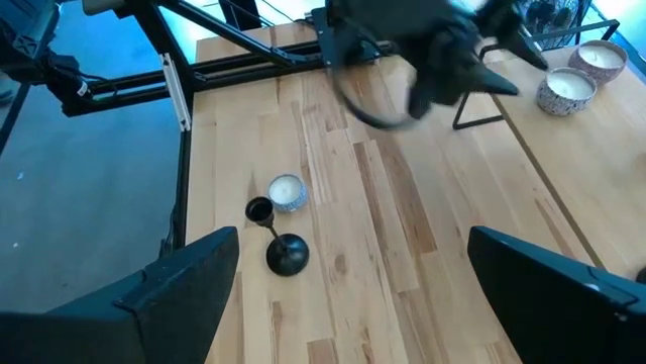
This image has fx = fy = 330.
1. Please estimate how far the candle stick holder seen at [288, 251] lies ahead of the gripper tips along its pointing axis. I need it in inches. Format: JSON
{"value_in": 13.6}
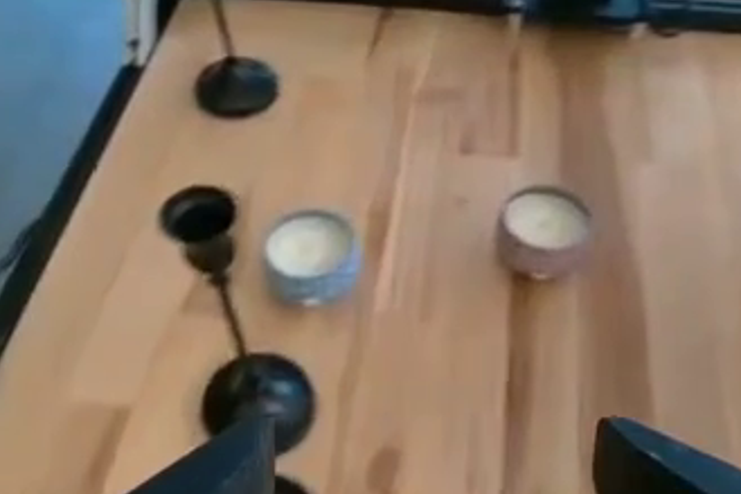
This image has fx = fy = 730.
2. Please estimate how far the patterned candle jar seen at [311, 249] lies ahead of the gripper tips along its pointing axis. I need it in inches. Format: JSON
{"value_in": 14.6}
